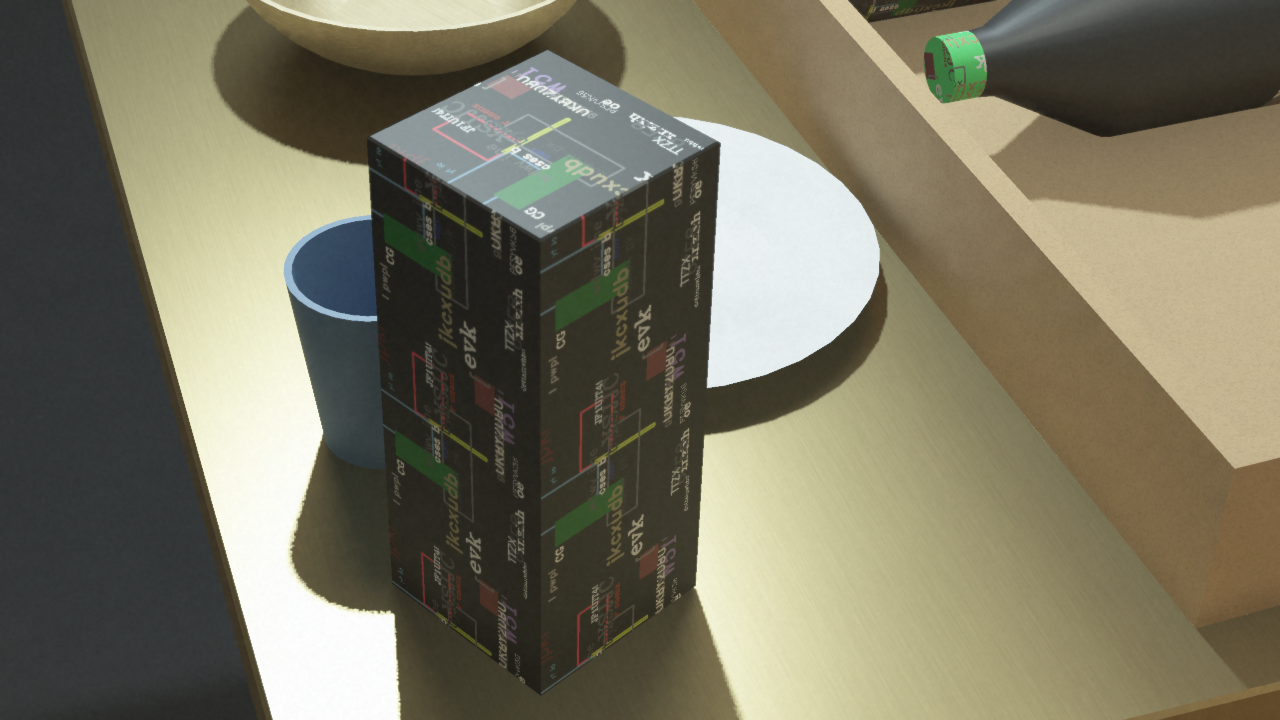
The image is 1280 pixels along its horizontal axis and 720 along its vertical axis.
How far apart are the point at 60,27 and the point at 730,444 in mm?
2134

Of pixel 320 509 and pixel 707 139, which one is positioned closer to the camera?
pixel 707 139

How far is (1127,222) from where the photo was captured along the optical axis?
1003mm

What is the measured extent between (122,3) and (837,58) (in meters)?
0.375

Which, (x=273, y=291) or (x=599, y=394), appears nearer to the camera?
(x=599, y=394)

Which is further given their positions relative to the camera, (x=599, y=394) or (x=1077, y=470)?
(x=1077, y=470)

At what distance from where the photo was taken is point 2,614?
2.017 meters

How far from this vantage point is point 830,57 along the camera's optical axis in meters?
1.008

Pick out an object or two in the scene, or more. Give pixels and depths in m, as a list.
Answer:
- box [543,359]: 0.684 m

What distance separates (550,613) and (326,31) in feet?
1.242

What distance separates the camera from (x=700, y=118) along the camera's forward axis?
106.7 cm

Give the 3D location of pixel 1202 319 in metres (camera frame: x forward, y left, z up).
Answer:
(0.948, -0.235, 0.017)

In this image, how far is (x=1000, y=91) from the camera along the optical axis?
101.8 centimetres

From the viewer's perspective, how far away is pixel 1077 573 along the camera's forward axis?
0.829 metres

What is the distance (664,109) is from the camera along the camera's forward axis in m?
1.073

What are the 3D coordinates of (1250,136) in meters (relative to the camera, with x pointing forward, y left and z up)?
(1.062, -0.285, 0.104)

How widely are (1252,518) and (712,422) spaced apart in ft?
0.705

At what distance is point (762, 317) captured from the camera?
3.065ft
